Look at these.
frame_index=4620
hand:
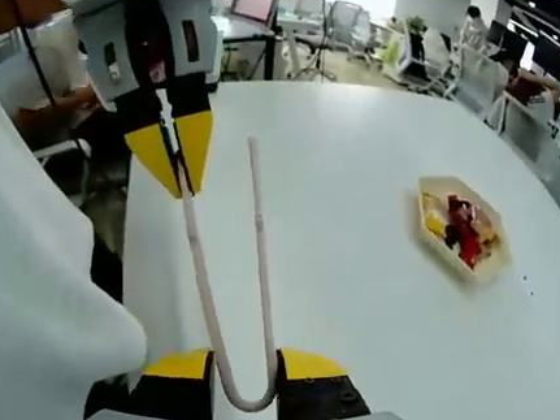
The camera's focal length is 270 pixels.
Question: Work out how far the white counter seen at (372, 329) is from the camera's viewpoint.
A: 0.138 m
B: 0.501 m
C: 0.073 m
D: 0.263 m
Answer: D

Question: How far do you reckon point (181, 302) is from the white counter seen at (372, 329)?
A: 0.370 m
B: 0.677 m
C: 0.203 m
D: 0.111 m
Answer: C

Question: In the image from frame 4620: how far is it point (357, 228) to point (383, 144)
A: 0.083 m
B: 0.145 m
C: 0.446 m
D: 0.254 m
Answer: D

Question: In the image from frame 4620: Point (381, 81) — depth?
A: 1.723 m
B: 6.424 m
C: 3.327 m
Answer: C

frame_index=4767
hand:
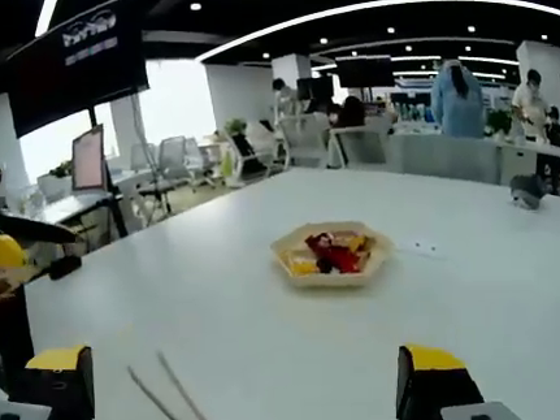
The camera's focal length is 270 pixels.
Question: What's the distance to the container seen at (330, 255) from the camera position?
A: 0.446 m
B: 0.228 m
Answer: A

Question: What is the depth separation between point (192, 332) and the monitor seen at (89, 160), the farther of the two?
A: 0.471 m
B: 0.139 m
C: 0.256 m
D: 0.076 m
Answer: A

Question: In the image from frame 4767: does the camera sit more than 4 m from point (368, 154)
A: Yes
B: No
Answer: B

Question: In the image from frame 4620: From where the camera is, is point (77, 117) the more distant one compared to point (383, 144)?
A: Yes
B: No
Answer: A

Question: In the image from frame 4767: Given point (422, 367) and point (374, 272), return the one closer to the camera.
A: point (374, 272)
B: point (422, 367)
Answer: B

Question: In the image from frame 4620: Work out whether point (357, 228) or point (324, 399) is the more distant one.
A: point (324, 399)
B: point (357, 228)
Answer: B

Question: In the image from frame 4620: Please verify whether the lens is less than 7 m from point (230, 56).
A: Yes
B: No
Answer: A

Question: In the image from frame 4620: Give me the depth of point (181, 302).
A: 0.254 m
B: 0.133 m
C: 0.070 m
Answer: A

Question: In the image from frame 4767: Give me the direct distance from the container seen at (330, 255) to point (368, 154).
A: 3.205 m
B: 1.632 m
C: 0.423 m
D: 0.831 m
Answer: B

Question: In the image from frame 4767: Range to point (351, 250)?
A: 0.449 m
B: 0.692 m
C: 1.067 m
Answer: A

